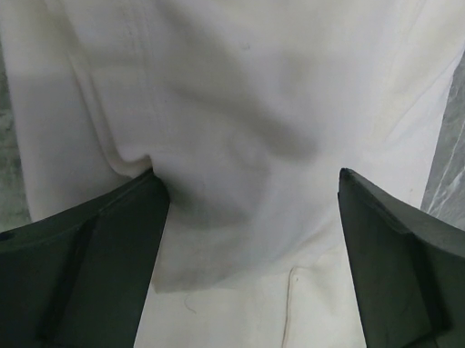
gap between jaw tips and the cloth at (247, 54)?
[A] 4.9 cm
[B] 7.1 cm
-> A
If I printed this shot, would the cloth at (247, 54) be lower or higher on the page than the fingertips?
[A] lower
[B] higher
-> B
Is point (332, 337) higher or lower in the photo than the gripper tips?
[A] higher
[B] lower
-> B
